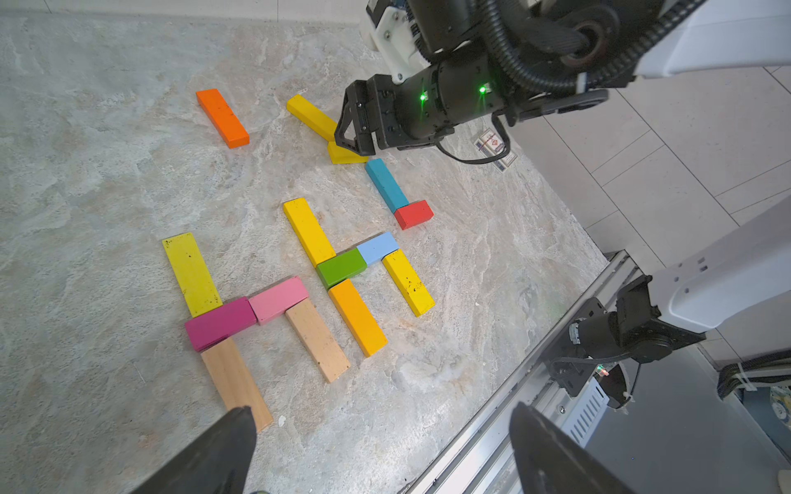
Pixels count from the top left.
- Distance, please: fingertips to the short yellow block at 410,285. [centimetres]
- About 28.4 centimetres straight-line.
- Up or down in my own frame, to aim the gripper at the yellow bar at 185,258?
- In the end effector's frame, pointing straight at the yellow bar at 185,258 requires the gripper to move down.
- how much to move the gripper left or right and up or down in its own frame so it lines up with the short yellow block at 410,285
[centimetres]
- Go 3.6 centimetres to the right and 11.3 centimetres down.
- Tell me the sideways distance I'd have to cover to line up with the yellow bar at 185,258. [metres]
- It comes to 0.209 metres to the left.
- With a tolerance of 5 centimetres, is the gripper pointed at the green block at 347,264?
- nope
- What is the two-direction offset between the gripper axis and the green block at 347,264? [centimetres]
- To center the green block at 347,264 on the tool axis, the gripper moves 4.7 centimetres to the left and 7.9 centimetres down.
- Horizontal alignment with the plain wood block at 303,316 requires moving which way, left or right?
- The plain wood block at 303,316? left.
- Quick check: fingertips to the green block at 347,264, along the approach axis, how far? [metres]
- Roughly 0.251 metres.
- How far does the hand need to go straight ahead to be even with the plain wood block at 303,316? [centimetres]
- 18.8 centimetres from the fingertips.
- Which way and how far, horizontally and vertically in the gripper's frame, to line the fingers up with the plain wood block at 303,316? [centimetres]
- Aligning the claw with the plain wood block at 303,316 in the tool frame takes 9.1 centimetres to the left and 10.7 centimetres down.
